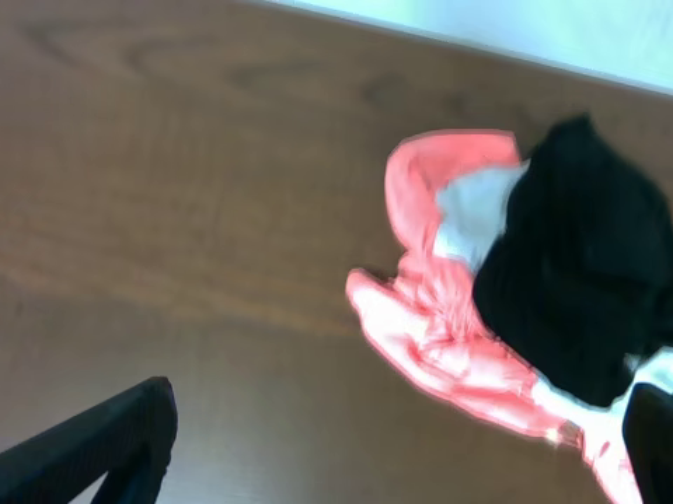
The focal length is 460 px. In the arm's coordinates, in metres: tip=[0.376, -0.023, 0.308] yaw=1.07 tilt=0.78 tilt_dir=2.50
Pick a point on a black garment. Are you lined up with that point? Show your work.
Black garment: pixel (593, 273)
Spot straight below the gripper: (347, 413)
Offset right in the image ≈ 0.189 m
Offset up in the image ≈ 0.109 m
Image right, in the arm's axes = (cos(yaw), sin(yaw)) = (cos(1.07), sin(1.07)) = (0.480, 0.877)
Image up, in the arm's axes = (-sin(yaw), cos(yaw)) = (-0.877, 0.480)
Move = offset right · image right + offset up · image up = 0.189 · (0.480, 0.877) + 0.109 · (-0.877, 0.480) = (-0.005, 0.218) m
Target = tip + move = (0.376, -0.023) + (-0.005, 0.218) = (0.371, 0.195) m
Distance to move = √((-0.005)² + 0.218²) = 0.218 m
Lined up (within 0.02 m)? 0.218 ≥ 0.02, so no
